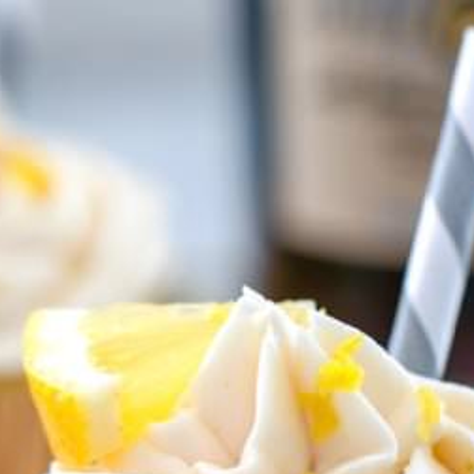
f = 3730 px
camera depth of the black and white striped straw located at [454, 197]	38.9 cm.
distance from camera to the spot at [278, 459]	36.7 cm.
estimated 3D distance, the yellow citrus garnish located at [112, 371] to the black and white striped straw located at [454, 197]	4.4 cm.
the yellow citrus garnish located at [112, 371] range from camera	36.8 cm.
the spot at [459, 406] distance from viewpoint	38.4 cm.
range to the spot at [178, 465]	36.9 cm.
